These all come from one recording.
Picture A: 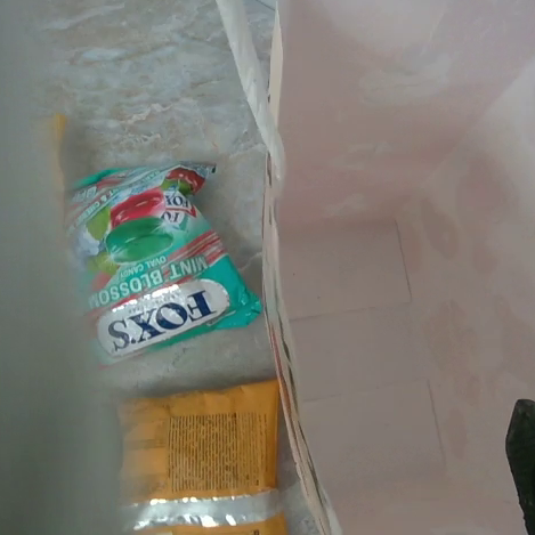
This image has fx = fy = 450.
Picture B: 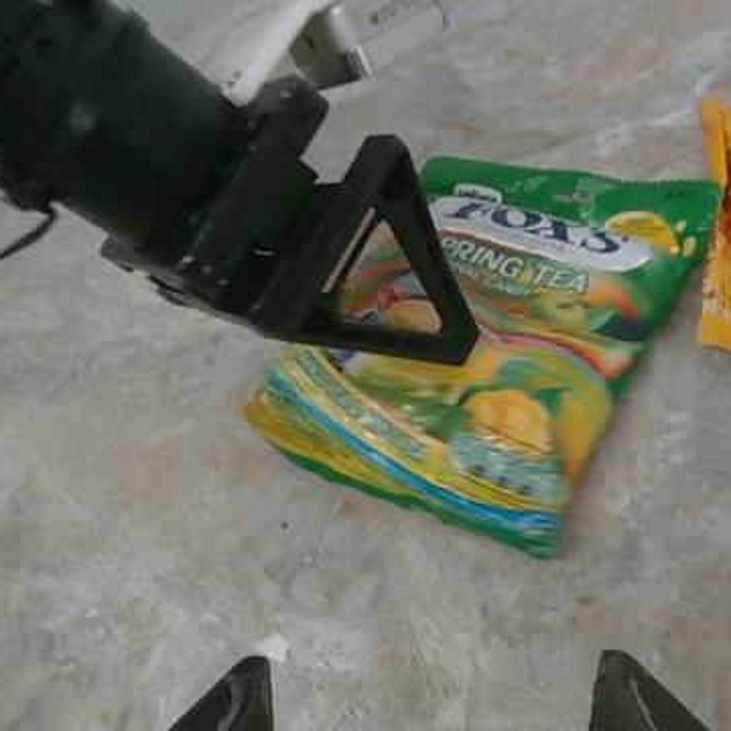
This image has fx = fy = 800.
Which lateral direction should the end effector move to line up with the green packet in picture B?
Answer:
right
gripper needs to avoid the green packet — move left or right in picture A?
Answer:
right
